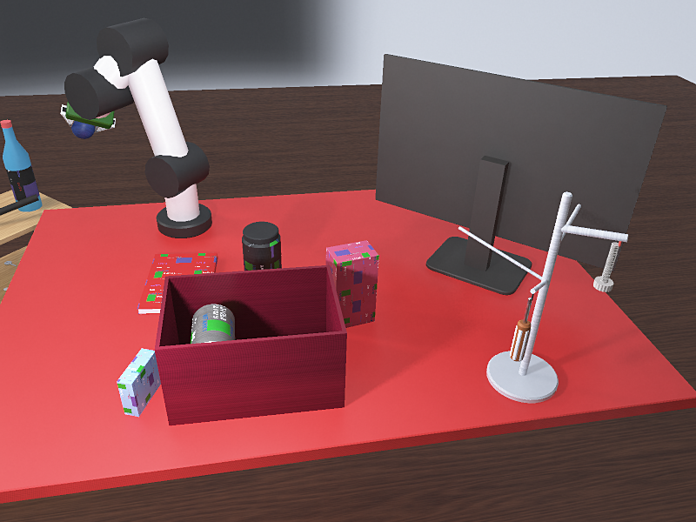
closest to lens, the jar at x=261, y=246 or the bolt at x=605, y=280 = the bolt
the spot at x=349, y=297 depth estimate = 1.22 metres
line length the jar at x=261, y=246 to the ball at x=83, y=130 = 0.66 metres
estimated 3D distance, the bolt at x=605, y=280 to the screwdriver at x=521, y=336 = 0.16 metres
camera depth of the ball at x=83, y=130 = 1.57 metres
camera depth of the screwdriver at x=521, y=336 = 0.99 metres
